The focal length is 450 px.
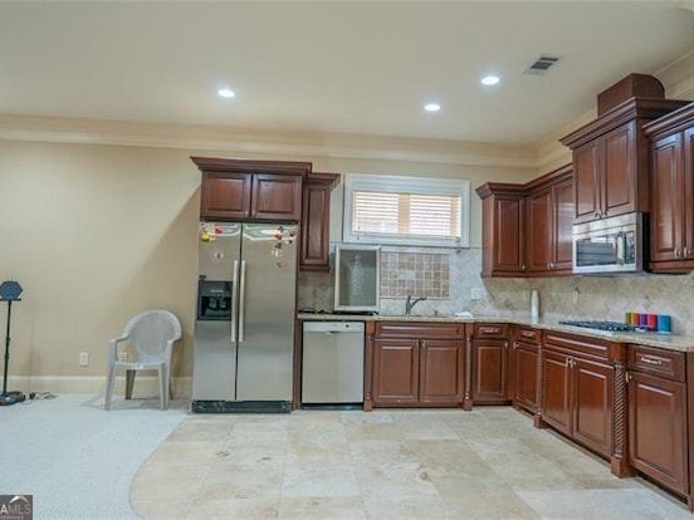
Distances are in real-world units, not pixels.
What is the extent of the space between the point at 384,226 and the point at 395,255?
353 mm

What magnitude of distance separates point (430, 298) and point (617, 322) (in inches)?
74.4

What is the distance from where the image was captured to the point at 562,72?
346 cm

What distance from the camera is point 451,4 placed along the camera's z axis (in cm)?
267

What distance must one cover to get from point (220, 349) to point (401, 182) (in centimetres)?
264

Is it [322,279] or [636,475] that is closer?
[636,475]

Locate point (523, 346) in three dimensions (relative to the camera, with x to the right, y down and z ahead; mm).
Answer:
(1690, 823, 4262)

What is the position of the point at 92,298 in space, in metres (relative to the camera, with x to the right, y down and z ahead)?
(-2.69, 0.41, 4.86)

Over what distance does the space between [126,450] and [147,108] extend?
3120mm

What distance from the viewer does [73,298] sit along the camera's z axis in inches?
190

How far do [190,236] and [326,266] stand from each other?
1.53 meters

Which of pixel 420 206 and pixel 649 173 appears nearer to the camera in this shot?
pixel 649 173

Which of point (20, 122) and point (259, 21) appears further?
point (20, 122)

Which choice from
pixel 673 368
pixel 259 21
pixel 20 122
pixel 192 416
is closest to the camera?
pixel 673 368

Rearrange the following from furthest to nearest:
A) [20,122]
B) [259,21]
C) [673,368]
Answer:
[20,122], [259,21], [673,368]

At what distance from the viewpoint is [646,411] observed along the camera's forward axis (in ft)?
8.82

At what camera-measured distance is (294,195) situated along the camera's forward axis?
432cm

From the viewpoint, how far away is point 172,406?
4389 mm

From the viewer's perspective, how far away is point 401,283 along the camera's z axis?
16.7ft

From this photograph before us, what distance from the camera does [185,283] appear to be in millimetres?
4907

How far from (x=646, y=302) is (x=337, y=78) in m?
3.05

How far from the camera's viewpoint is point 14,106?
4.55 m

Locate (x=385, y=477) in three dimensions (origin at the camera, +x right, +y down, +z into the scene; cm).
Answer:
(24, 137, 282)
